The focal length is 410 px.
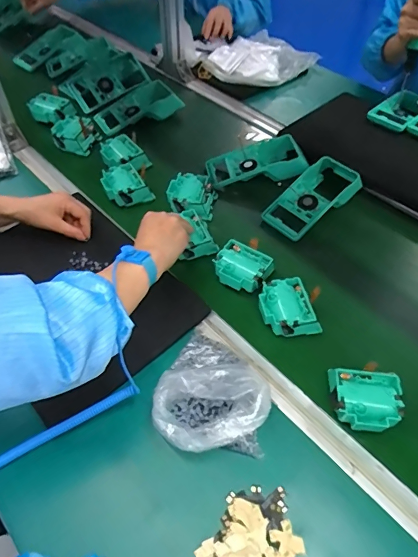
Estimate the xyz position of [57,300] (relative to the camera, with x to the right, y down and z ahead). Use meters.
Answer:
(-0.138, 0.020, 0.376)

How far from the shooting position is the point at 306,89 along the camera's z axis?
1062mm

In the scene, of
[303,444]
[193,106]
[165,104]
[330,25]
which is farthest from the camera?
[330,25]

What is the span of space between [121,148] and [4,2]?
1024mm

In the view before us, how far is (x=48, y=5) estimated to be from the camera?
134.6cm

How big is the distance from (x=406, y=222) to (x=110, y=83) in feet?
2.452

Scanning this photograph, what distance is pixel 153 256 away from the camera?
1.658 feet

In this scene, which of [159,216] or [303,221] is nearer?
[159,216]

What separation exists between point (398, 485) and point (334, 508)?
3.08 inches

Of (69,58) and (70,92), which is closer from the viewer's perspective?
(70,92)

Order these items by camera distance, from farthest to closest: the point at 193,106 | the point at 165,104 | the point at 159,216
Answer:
1. the point at 193,106
2. the point at 165,104
3. the point at 159,216

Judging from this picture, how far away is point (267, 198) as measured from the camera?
734 mm

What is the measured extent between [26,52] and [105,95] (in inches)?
14.60

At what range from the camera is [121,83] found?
1055mm

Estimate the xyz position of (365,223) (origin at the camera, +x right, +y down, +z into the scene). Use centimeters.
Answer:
(27.2, -9.5, 71.8)

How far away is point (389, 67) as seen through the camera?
993 millimetres

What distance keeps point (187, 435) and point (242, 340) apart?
0.167m

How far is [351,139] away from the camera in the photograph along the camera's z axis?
867 millimetres

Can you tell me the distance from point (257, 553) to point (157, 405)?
17.2 cm

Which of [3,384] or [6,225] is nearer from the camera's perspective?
[3,384]

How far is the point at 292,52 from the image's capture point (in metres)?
1.089

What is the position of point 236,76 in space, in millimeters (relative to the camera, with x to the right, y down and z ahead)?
(69, -504, 1028)

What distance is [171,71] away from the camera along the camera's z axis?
42.29 inches
